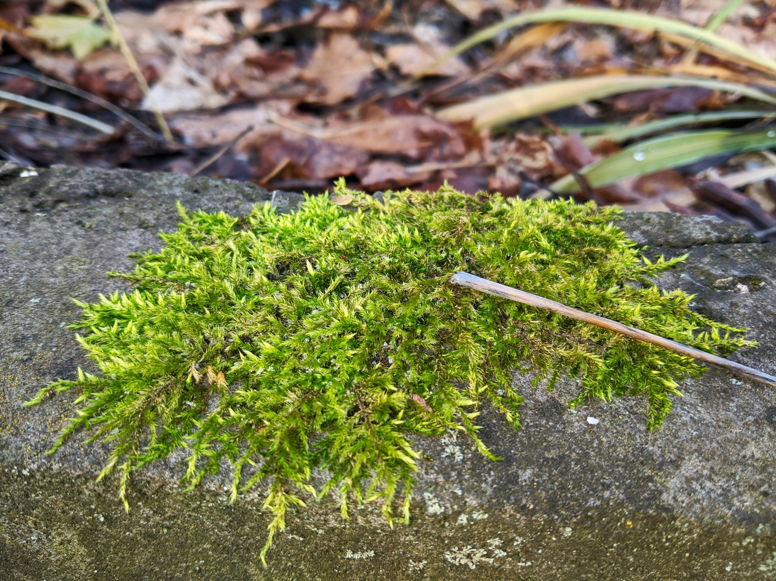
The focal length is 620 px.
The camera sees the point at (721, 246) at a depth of 0.173 m.
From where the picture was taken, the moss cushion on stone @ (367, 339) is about 0.132 m away.
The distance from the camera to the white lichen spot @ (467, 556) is 0.133 m.
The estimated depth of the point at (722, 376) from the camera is 0.140 m.
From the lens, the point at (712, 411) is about 0.135 m away.
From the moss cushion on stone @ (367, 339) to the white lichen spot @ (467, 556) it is 0.051 m.
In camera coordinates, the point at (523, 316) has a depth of 0.138 m.
